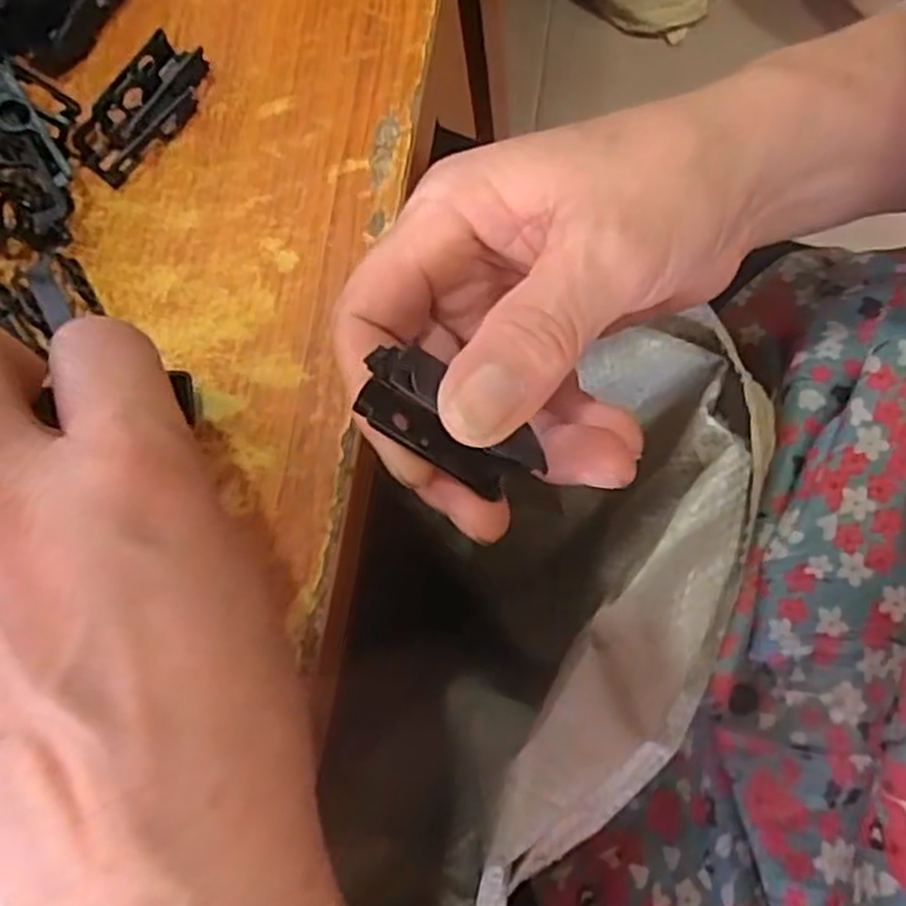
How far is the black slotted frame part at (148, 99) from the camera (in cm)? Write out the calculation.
Edge pixels: (200, 48), (90, 171)
Physical span ≈ 5.6 cm
Span in the image = √((200 - 90)² + (171 - 48)²) = 165 px
Focal length ≈ 810 px
Depth = focal length · physical span / span in the image = 810 · 5.6 / 165 = 27.5 cm
